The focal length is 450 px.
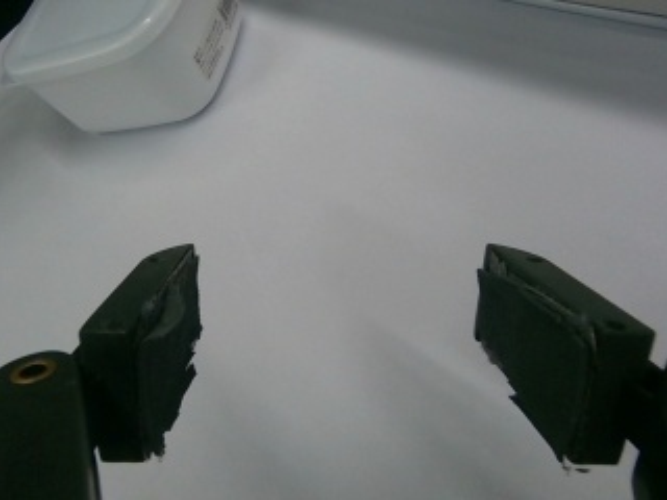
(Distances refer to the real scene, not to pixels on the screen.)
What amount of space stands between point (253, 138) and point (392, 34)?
3.68 inches

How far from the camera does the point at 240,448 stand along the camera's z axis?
0.565 feet

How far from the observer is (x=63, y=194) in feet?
0.914

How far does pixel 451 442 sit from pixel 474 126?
131mm

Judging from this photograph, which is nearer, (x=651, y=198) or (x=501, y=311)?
(x=501, y=311)

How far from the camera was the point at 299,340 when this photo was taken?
0.607 feet

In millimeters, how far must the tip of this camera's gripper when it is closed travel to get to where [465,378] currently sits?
75

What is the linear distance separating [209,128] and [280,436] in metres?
0.177

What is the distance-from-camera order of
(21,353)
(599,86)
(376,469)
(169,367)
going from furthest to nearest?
(21,353)
(599,86)
(376,469)
(169,367)

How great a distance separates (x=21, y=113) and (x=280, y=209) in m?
0.271

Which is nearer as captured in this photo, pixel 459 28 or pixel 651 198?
pixel 651 198

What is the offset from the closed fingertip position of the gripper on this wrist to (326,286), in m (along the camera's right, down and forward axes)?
(-0.004, 0.009, 0.079)

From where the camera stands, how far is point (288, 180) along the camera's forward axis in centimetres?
22.4

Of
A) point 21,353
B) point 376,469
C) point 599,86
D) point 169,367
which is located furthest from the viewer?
point 21,353

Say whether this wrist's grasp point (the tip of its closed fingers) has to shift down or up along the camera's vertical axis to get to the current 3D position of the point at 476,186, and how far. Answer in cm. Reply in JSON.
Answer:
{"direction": "up", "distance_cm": 3.3}

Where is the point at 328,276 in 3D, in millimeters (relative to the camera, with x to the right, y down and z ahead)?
(-3, 11, 194)

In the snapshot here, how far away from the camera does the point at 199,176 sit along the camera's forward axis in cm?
24.6

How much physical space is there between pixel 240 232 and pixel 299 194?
34 mm

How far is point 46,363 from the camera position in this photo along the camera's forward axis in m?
0.065

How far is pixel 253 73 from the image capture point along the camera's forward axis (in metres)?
0.270

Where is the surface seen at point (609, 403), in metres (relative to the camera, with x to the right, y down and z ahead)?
(0.042, 0.023, 0.071)

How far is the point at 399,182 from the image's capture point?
0.204 metres

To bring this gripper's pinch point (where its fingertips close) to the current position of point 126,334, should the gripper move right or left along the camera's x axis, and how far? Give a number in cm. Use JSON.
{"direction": "left", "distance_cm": 3.1}

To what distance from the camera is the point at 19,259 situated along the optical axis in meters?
0.265

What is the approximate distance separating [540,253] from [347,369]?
8.3cm

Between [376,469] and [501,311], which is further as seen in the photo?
[376,469]

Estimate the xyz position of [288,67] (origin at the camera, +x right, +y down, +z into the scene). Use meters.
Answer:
(-0.026, -0.106, 0.261)
